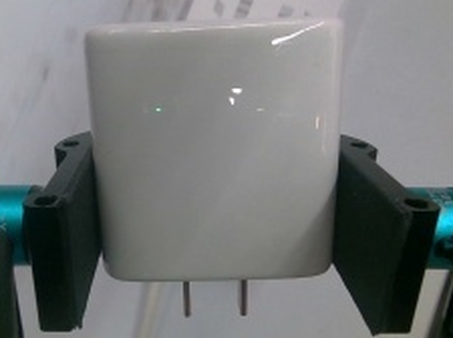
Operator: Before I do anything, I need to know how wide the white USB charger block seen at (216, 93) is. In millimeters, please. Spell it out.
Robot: Fifty millimetres
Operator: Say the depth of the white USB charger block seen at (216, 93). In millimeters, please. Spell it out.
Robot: Eighty-six millimetres
